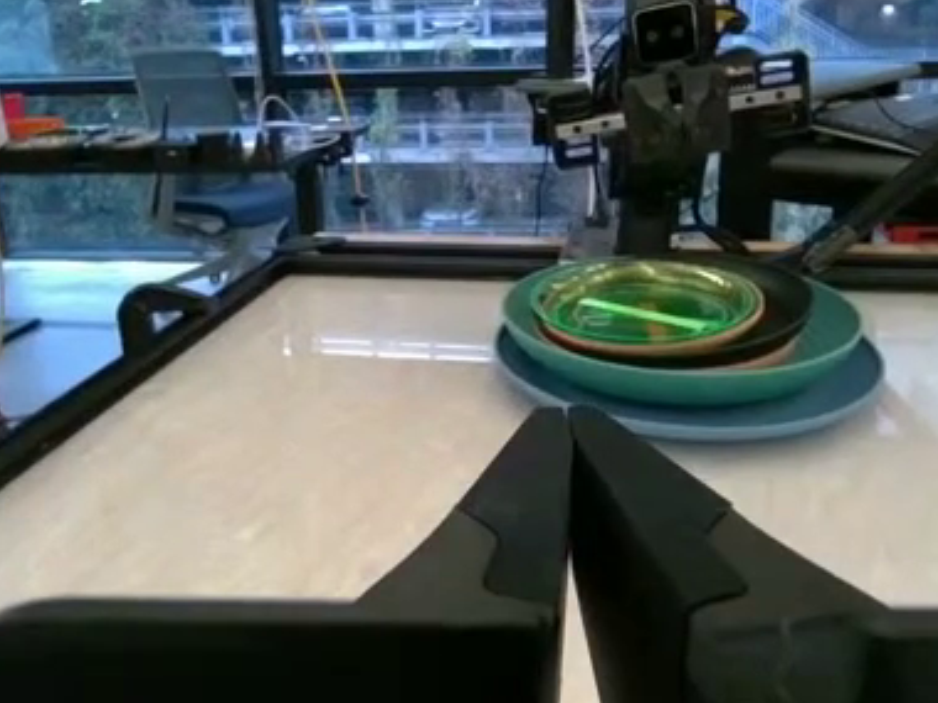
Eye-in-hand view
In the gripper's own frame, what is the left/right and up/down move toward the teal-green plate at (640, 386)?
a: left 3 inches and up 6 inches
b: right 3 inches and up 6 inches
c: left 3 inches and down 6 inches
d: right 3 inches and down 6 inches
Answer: d: right 3 inches and down 6 inches
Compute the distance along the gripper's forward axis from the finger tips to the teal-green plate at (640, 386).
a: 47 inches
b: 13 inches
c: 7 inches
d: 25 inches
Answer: b: 13 inches
